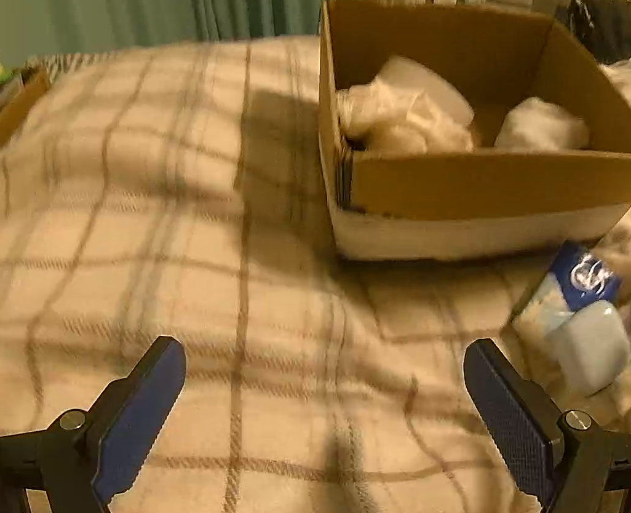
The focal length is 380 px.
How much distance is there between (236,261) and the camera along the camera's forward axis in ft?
0.624

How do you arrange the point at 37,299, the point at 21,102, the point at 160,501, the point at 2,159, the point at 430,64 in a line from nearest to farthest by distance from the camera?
the point at 160,501 < the point at 37,299 < the point at 2,159 < the point at 430,64 < the point at 21,102

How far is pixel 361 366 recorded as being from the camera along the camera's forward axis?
0.180m

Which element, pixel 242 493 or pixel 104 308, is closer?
pixel 242 493

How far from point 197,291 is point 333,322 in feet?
0.217

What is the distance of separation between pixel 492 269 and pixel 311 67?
0.261 metres

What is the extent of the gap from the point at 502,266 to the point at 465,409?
10.0 centimetres

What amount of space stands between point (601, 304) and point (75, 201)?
326mm

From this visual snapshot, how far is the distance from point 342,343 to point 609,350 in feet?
0.502

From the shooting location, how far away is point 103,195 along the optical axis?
0.205 metres

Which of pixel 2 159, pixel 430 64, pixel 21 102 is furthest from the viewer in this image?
pixel 21 102

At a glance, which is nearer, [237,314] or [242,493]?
[242,493]

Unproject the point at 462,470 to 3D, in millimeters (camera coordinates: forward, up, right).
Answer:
(144, -99, 66)

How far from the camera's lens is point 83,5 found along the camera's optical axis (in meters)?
0.803

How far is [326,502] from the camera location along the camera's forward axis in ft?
0.392

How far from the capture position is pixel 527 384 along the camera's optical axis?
0.263 ft

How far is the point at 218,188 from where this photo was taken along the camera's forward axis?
218 millimetres

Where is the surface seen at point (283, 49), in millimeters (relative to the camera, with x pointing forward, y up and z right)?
(357, 218, -35)

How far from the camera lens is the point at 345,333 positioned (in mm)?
181

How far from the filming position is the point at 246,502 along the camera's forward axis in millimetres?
110

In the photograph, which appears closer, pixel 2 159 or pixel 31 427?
pixel 31 427

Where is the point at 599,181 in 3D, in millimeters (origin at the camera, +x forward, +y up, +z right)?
(168, 41, 161)

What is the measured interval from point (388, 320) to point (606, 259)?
170 millimetres
